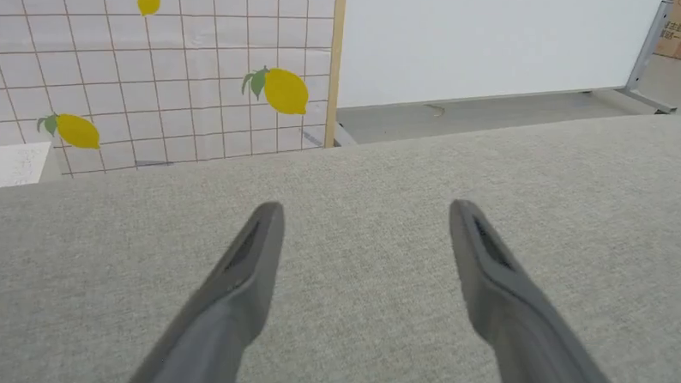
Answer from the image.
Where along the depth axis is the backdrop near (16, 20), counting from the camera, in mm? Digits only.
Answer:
558
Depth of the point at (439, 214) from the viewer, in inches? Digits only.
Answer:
8.8
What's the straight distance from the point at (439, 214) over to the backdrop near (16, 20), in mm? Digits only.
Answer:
638
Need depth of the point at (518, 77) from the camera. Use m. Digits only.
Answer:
1.209
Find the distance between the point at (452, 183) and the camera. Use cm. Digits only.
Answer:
25.2
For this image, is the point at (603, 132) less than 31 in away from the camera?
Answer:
yes
